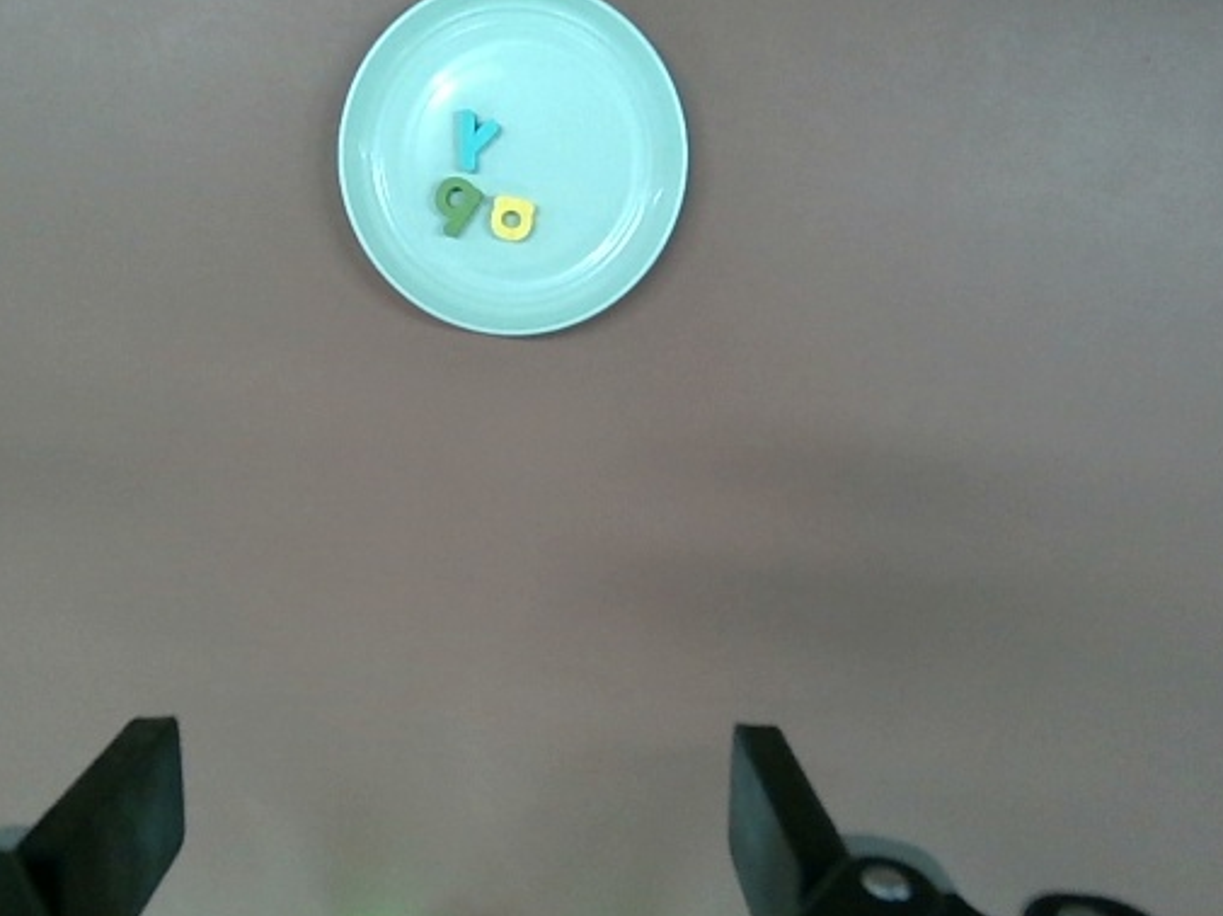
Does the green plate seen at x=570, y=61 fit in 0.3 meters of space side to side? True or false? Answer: True
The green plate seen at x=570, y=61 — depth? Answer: Approx. 21.1 inches
